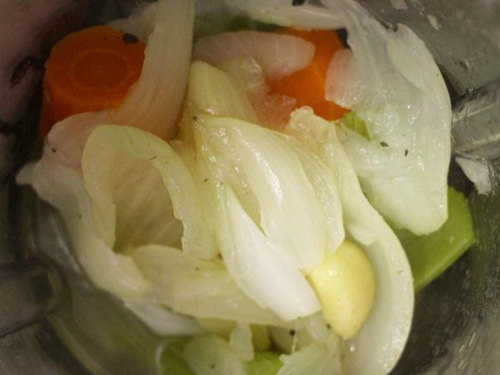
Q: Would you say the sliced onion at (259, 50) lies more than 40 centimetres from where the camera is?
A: No
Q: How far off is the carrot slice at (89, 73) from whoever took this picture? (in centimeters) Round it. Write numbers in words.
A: Twenty-six centimetres
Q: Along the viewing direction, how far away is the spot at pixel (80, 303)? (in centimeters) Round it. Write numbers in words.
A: Twenty-eight centimetres
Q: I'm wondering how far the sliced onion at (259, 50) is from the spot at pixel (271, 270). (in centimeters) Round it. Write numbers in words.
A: Five centimetres
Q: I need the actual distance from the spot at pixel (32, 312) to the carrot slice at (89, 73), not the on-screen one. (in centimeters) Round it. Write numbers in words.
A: Six centimetres
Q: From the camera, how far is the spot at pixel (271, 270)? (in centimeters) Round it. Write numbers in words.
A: Twenty-five centimetres
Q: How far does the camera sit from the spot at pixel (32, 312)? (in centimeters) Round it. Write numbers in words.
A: Twenty-six centimetres
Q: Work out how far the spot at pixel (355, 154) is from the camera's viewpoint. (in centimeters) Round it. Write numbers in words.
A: Twenty-six centimetres
